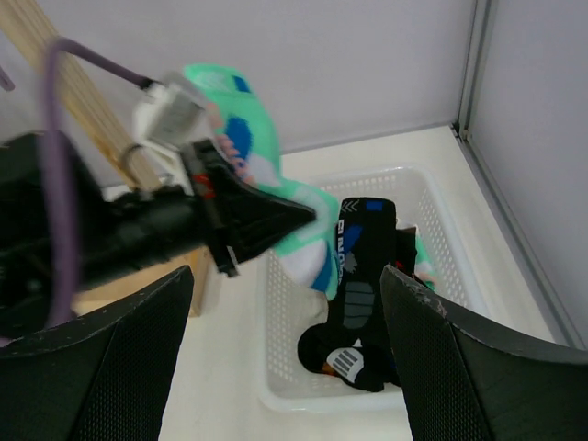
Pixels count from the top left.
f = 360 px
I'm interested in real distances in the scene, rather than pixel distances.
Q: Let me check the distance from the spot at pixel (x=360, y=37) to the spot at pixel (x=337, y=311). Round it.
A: Approximately 0.50 metres
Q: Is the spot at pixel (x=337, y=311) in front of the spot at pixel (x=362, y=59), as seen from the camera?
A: Yes
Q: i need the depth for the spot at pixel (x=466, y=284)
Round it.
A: Approximately 0.42 metres
